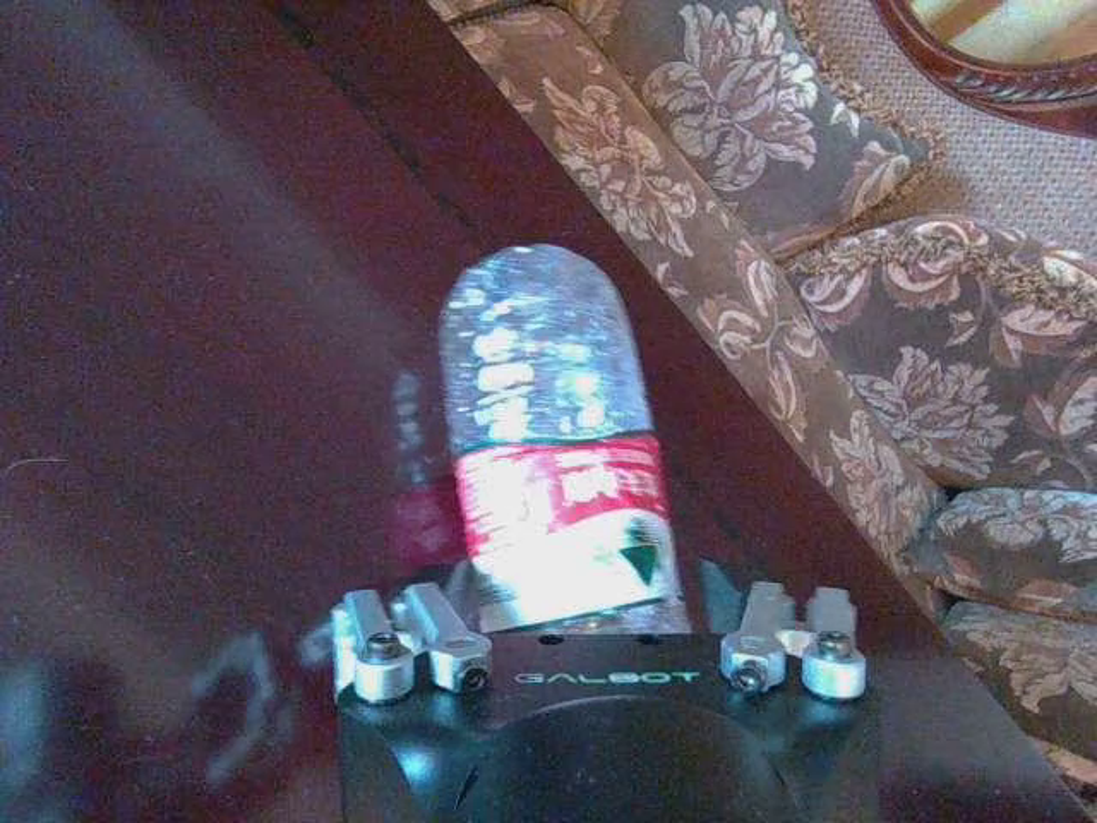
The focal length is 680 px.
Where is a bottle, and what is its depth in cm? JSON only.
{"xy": [554, 446], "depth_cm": 19.5}
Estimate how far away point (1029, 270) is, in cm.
108.1
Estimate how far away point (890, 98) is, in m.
1.13
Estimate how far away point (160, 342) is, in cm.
19.3
